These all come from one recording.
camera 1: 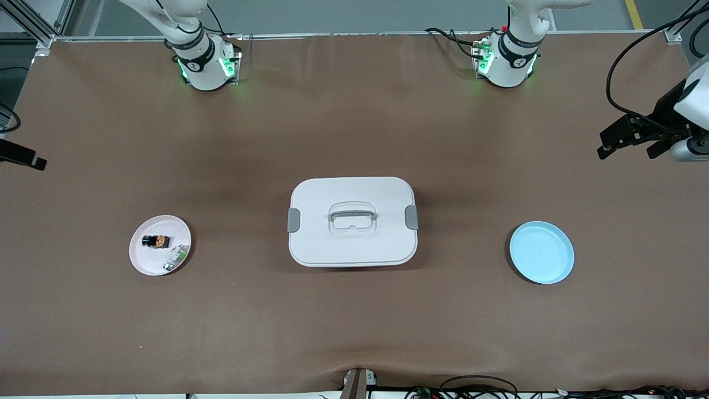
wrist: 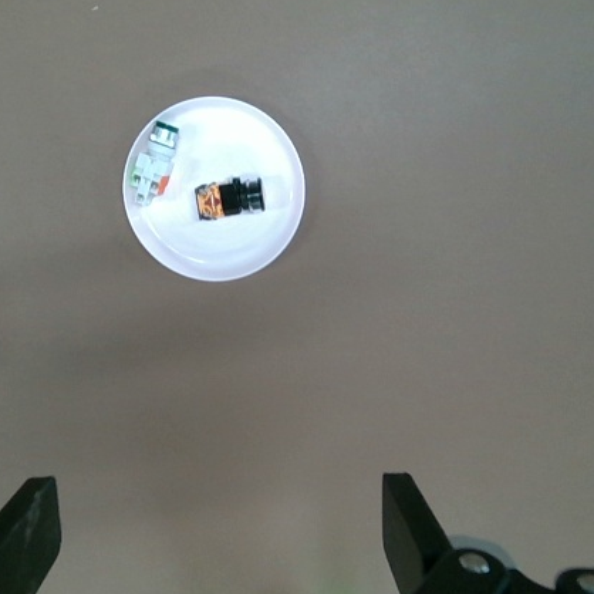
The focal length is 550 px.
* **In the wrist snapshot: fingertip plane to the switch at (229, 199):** 395 millimetres
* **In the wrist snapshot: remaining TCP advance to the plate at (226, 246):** 427 millimetres
